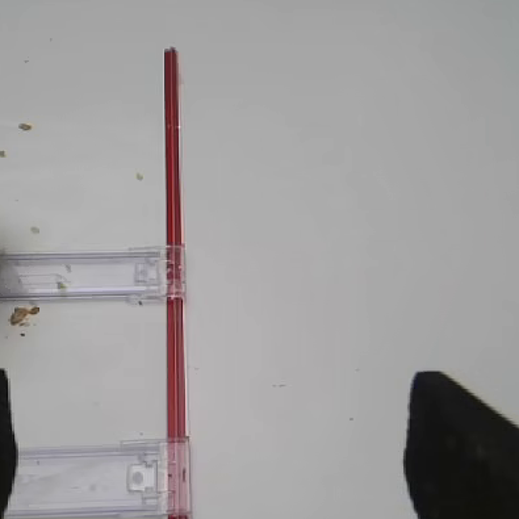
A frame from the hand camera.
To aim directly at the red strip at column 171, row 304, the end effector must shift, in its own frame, down.
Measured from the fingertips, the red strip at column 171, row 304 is 279 millimetres away.
